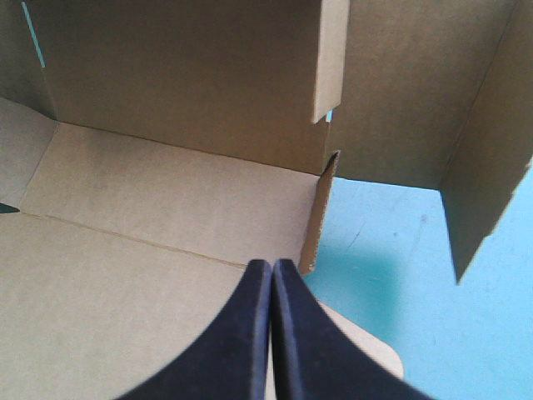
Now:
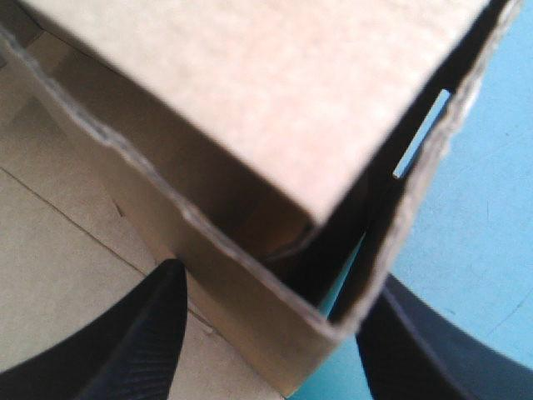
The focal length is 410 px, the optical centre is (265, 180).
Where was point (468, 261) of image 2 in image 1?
[328, 217]
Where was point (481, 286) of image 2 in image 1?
[337, 228]
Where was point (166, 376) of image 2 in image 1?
on the gripper
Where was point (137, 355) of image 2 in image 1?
on the gripper
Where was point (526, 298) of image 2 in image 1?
[361, 229]
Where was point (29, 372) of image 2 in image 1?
on the gripper
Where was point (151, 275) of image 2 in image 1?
on the gripper
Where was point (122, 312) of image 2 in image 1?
on the gripper
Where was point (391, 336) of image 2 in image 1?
on the gripper
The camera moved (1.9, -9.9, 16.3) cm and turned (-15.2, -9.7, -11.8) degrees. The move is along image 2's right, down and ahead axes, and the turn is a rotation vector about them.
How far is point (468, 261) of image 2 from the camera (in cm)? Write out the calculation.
In image 1: (328, 217)
Lens distortion: small
Without the rotation = (328, 217) rotated by (15.2, 9.7, 11.8) degrees = (404, 127)
Shift in y = 127 - 261 = -134 px
Pixels from centre = 127 - 180 = -53 px
Depth = (focal length · move down - pixels from centre · move ahead) / shift = (410 · (-9.9) - (-53) · 16.3) / (-134) = (-4059 - (-863.9)) / (-134) = -3195.1 / (-134) = 23.8 cm
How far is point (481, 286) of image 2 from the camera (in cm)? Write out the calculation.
In image 1: (337, 228)
Lens distortion: small
Without the rotation = (337, 228) rotated by (15.2, 9.7, 11.8) degrees = (411, 141)
Shift in y = 141 - 286 = -145 px
Pixels from centre = 141 - 180 = -39 px
Depth = (focal length · move down - pixels from centre · move ahead) / shift = (410 · (-9.9) - (-39) · 16.3) / (-145) = (-4059 - (-635.7)) / (-145) = -3423.3 / (-145) = 23.6 cm
